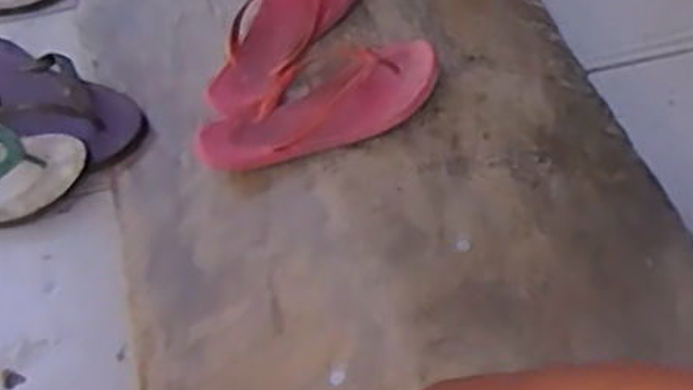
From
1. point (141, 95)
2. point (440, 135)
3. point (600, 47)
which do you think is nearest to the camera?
point (440, 135)

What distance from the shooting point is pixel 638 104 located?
3.712ft

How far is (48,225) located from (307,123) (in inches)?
11.55

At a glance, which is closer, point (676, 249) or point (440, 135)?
point (676, 249)

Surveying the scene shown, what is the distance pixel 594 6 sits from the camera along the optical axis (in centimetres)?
125.1

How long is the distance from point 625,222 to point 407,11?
34.8 cm

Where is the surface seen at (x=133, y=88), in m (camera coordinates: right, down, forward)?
(-0.228, -0.114, 1.080)

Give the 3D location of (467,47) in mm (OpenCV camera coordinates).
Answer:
(128, -156, 1041)

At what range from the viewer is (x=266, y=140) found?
100.2cm

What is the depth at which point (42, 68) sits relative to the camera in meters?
1.130

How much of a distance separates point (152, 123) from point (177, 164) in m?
0.055

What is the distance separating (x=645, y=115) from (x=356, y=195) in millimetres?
387

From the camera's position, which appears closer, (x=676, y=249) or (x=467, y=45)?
(x=676, y=249)

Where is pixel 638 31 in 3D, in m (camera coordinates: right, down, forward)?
(0.365, -0.204, 1.223)

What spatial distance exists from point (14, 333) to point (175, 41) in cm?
37.4

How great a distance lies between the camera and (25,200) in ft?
3.403

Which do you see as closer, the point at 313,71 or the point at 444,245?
the point at 444,245

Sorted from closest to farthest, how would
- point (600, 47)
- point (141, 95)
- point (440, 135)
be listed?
point (440, 135) → point (141, 95) → point (600, 47)

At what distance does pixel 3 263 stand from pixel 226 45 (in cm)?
32.1

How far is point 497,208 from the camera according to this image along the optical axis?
909 millimetres

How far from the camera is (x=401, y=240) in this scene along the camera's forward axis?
0.897m

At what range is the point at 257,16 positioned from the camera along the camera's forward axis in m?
1.079

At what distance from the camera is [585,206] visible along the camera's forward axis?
2.966 feet
